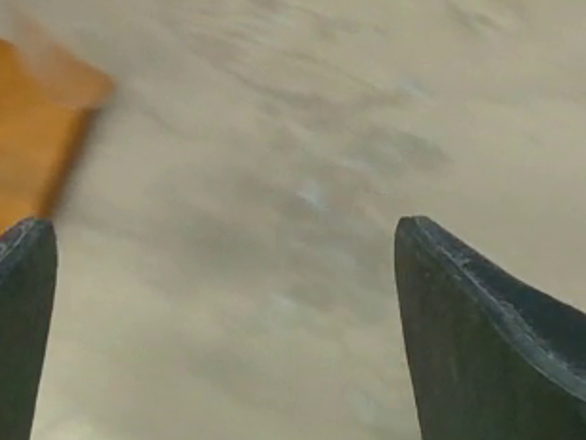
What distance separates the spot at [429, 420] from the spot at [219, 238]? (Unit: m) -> 0.382 m.
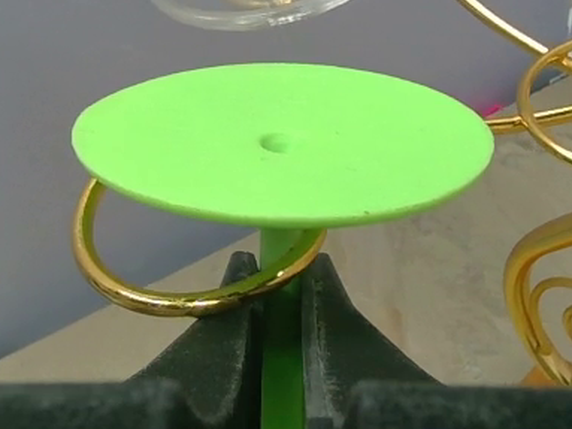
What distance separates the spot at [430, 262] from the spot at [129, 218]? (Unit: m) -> 0.256 m.
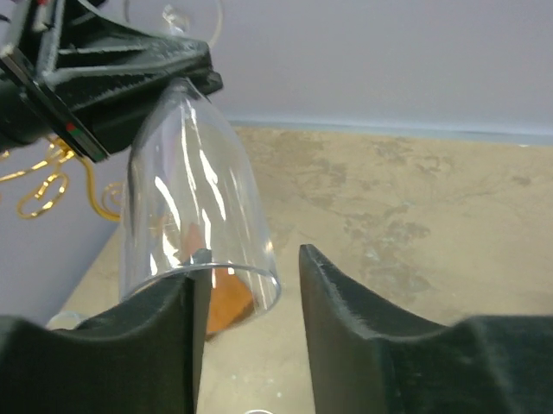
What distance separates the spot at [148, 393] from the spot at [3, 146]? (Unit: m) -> 0.233 m.
